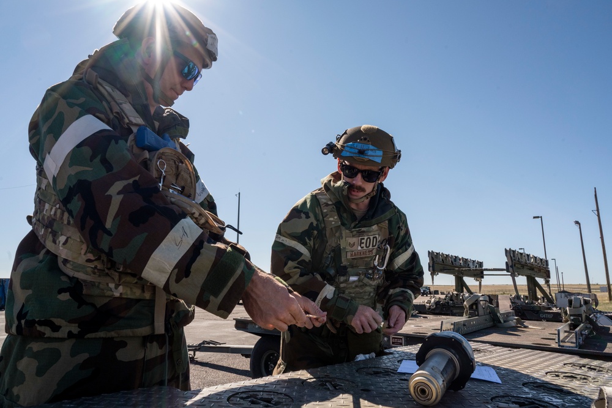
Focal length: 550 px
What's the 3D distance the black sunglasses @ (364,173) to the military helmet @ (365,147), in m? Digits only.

0.10

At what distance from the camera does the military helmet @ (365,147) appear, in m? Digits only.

2.04

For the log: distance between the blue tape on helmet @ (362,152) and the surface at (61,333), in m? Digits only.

1.20

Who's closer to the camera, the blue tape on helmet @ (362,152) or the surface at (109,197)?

surface at (109,197)

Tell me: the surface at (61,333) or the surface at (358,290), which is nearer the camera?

surface at (61,333)

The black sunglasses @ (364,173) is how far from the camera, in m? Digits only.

2.04

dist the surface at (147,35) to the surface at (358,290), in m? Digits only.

1.13

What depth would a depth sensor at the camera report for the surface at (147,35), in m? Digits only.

1.49

